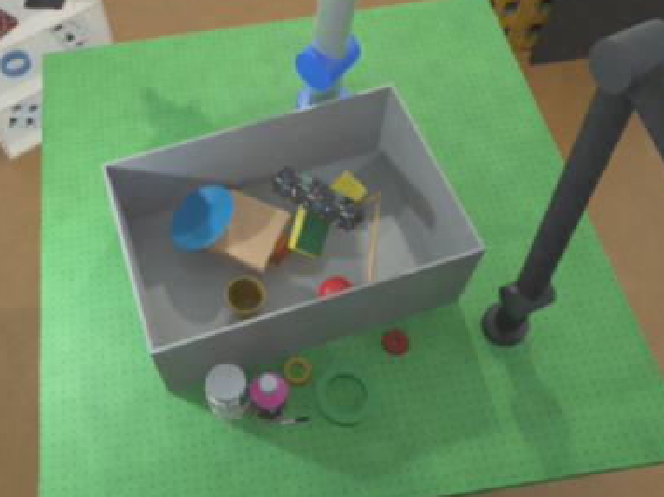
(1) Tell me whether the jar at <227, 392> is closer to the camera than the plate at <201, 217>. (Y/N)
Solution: Y
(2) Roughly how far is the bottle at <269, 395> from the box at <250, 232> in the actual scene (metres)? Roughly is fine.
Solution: 0.3 m
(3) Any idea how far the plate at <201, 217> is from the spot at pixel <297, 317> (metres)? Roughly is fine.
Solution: 0.3 m
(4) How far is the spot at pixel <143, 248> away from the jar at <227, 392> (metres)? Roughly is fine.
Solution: 0.4 m
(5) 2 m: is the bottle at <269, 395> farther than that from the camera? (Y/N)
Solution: N
